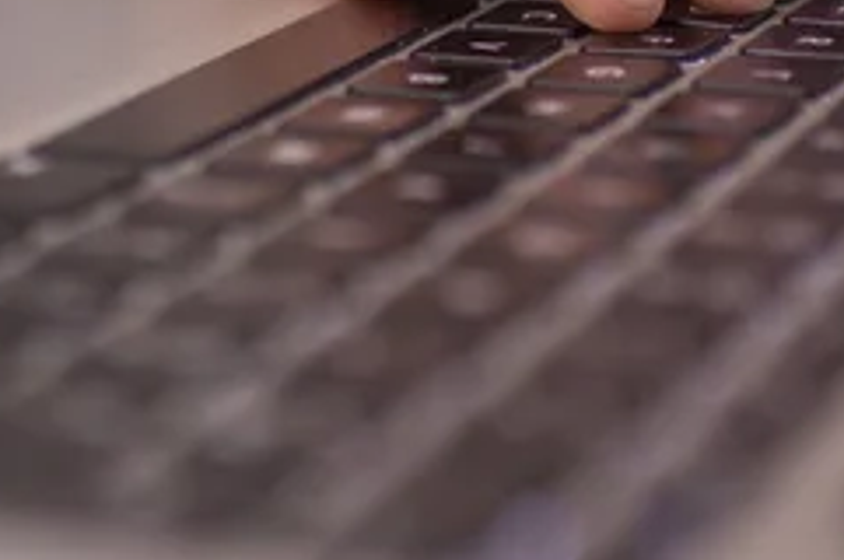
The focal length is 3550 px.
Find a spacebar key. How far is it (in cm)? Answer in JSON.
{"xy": [250, 82], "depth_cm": 39.2}
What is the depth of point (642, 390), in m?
0.301
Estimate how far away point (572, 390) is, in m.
0.301
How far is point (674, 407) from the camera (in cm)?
29.9
